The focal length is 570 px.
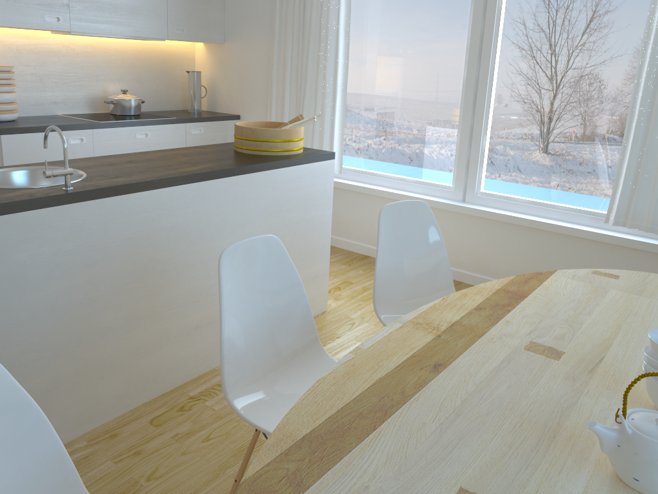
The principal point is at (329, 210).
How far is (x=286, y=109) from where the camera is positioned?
178 inches

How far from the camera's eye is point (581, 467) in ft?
3.43

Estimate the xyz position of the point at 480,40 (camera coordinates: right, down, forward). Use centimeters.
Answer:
(98, -110, 367)

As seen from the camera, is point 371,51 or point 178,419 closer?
point 178,419

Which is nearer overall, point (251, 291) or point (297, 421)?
point (297, 421)

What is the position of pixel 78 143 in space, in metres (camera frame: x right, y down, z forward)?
(-1.70, -0.46, 3.84)

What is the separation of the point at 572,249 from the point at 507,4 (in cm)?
157

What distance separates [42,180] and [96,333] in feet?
2.27

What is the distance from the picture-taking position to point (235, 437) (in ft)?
7.26

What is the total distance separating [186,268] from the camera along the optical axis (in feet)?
8.03

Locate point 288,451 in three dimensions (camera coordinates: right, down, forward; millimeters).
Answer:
(-75, 443, 1051)

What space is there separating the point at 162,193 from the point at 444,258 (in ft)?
3.90

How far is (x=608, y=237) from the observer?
3.30m

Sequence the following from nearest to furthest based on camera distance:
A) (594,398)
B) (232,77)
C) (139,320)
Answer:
1. (594,398)
2. (139,320)
3. (232,77)

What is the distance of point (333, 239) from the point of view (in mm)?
4584

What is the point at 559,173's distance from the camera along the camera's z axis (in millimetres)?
3536

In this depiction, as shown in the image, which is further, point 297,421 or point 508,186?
point 508,186

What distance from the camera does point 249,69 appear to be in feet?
15.8

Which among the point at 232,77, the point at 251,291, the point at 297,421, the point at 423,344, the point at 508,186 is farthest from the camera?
the point at 232,77

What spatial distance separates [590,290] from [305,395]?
1.17 meters

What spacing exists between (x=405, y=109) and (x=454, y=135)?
43 centimetres

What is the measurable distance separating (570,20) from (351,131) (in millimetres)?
1726

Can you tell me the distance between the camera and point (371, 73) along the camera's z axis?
4225mm
